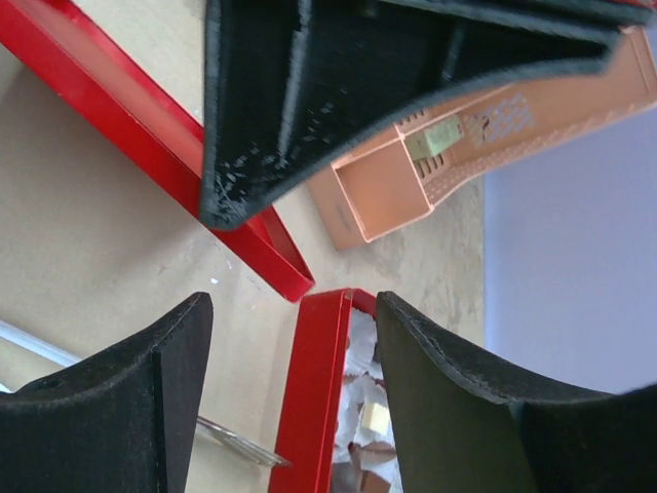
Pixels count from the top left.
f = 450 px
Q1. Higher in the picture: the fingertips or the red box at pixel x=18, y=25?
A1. The red box at pixel x=18, y=25.

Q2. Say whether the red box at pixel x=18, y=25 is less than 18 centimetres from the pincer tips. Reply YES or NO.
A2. YES.

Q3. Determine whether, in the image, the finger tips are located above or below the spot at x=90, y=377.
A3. Above.

